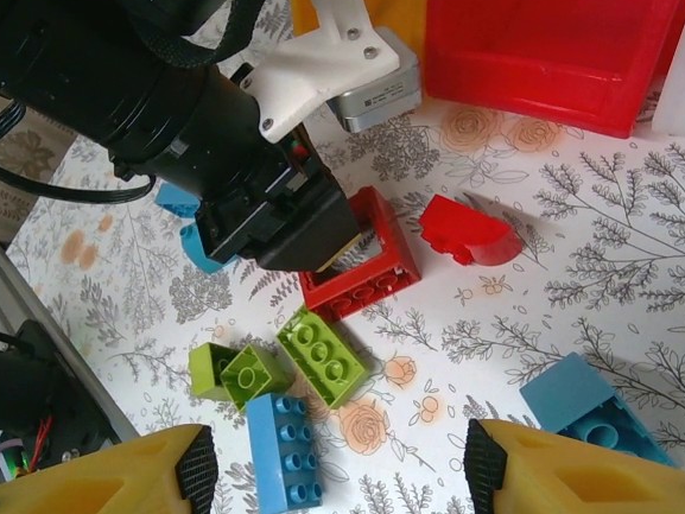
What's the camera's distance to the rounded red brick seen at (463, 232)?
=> 242 millimetres
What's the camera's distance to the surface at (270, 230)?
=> 218 millimetres
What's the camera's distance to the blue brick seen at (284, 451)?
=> 253 millimetres
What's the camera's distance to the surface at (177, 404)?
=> 342 millimetres
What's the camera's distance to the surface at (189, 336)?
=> 360 millimetres
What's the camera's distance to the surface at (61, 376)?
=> 408 millimetres
